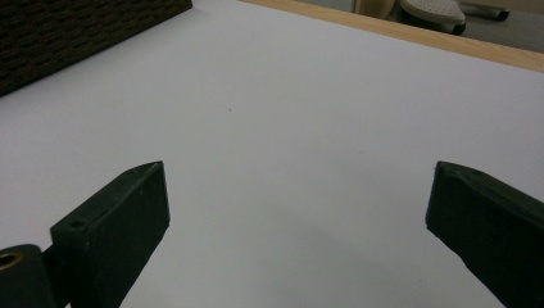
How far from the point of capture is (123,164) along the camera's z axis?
25.3cm

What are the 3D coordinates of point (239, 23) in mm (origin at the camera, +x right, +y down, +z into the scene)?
(-50, -209, 442)

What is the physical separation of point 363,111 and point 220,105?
5.95 inches

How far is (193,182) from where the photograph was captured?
0.23 m

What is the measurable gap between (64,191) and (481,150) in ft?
1.19

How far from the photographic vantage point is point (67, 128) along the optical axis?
0.29m

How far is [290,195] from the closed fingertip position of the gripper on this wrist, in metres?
0.11

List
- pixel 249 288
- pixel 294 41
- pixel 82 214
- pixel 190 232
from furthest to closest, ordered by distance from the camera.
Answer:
pixel 294 41
pixel 190 232
pixel 249 288
pixel 82 214

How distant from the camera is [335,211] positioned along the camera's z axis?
0.21 meters

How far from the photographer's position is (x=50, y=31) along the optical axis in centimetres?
34.9

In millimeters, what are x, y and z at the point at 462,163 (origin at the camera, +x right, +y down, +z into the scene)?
(160, 7, 231)

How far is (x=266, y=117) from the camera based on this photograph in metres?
0.29

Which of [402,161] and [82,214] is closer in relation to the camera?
[82,214]

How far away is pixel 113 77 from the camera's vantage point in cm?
35.6

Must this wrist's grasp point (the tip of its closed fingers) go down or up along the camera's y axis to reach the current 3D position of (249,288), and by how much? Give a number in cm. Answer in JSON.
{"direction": "down", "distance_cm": 7.6}

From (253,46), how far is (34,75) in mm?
284

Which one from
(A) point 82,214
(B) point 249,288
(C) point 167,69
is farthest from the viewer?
(C) point 167,69

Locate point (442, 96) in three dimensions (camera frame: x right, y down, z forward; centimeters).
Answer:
(18.0, -6.1, 29.0)

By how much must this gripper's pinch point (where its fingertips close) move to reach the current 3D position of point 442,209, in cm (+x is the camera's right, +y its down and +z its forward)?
(4.6, 0.9, -2.4)

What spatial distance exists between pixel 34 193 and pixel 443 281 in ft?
1.05

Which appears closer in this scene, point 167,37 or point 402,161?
point 402,161

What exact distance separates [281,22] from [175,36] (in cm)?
16.6

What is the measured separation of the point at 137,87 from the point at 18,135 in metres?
0.13

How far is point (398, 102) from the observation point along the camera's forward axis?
0.950 ft

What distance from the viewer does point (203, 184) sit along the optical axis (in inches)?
9.18

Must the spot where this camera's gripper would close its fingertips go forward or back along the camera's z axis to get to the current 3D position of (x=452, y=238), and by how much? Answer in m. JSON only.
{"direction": "back", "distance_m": 0.026}
